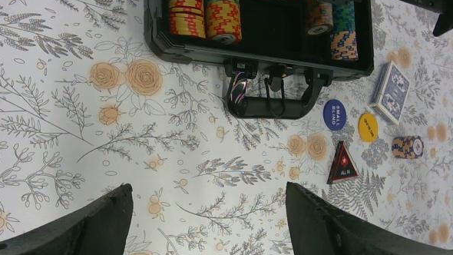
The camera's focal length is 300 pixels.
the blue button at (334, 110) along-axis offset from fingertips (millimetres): 259
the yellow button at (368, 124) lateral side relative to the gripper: right
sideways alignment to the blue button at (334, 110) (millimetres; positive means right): 188
